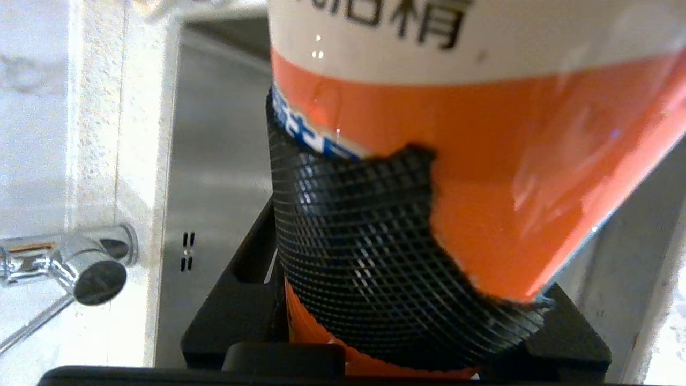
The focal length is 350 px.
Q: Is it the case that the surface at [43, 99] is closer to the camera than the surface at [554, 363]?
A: no
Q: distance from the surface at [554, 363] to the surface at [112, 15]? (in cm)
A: 44.7 cm
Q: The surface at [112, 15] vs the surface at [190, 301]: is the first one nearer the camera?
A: yes
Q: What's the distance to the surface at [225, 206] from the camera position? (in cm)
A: 41.5 cm
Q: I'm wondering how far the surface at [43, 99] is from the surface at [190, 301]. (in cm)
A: 25.7 cm
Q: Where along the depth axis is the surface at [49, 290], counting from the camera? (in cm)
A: 38.3 cm
